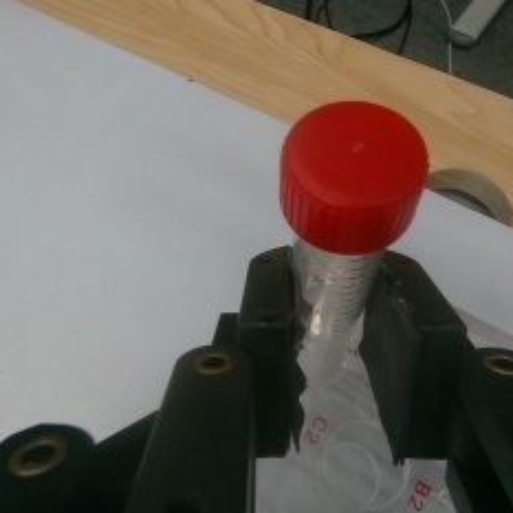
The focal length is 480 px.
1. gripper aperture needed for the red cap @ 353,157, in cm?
1.6 cm or so.
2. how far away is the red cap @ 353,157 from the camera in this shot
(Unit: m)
Roughly 0.054 m.
